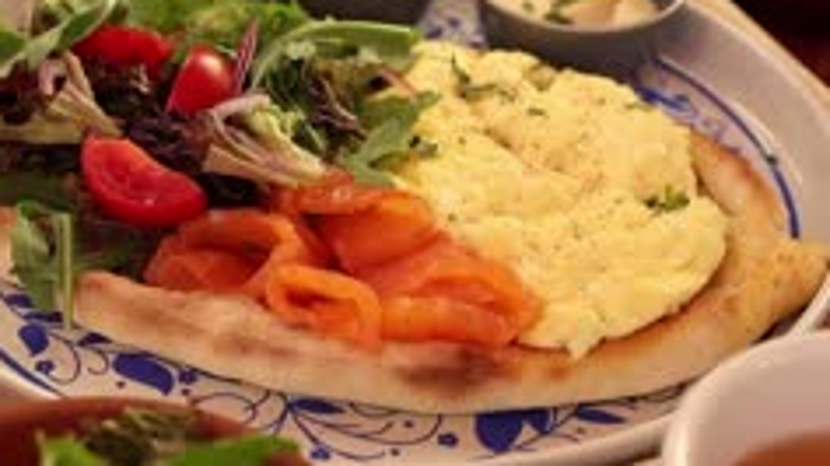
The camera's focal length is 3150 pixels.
> Camera distance of the scrambled egg @ [565, 190]? Roughly is fine. Answer in a sentence.
It's about 89cm away.
> How far into the scene is the cherry tomato half @ [138, 183], counting from the camera? Roughly is fine. Answer in a sentence.
It's 86cm away.
> Which has the larger depth value, the spot at [719, 54] or the spot at [376, 261]? Tell me briefly.
Probably the spot at [719, 54].
> From this vantage point, how far off is the spot at [436, 271]? Roughly is fine. Tell me briefly.
84cm.
> Camera distance of the spot at [348, 247]? Roughly is fine. Answer in a sentence.
I'd estimate 85cm.
> What's the straight distance from the scrambled egg @ [565, 190] over to the cherry tomato half @ [138, 183]? Roughly is fine. Tell me briefly.
Around 12cm.
> Could you work out the distance between the spot at [376, 261] and the spot at [436, 271]? Roughly is fine. Tell me briefly.
2cm
